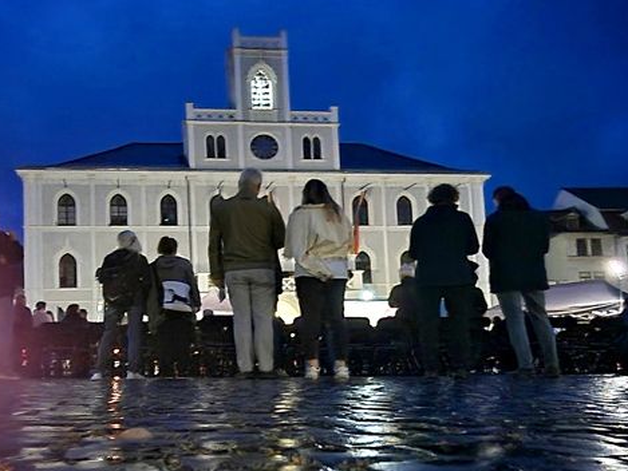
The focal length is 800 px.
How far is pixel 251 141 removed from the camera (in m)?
51.5

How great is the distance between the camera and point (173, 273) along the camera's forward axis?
925cm

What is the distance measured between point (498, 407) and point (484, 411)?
28 centimetres

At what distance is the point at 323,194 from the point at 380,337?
13.0 feet

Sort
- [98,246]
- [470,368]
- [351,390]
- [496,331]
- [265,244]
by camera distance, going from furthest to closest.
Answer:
[98,246], [496,331], [470,368], [265,244], [351,390]

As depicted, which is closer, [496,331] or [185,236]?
[496,331]

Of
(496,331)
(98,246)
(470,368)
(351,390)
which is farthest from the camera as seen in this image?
(98,246)

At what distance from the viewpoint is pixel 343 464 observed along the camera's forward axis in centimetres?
223

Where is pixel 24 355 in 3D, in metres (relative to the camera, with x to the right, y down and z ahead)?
(-4.21, 1.74, 11.27)

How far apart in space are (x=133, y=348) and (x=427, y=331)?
3279 millimetres

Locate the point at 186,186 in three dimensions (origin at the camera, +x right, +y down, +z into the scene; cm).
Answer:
(-785, -298, 4867)

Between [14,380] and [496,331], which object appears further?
[496,331]

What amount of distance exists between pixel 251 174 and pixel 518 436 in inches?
186

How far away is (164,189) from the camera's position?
159 ft

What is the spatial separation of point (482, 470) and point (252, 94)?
51.7m

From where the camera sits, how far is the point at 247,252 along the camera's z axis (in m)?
7.30

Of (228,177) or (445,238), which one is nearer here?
(445,238)

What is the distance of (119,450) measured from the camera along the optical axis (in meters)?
2.60

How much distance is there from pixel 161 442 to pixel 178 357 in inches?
283

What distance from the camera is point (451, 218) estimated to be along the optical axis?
7888 millimetres

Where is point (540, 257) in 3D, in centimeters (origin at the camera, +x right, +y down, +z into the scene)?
(214, 22, 780)

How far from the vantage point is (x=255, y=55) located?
53015mm

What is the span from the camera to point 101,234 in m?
46.9
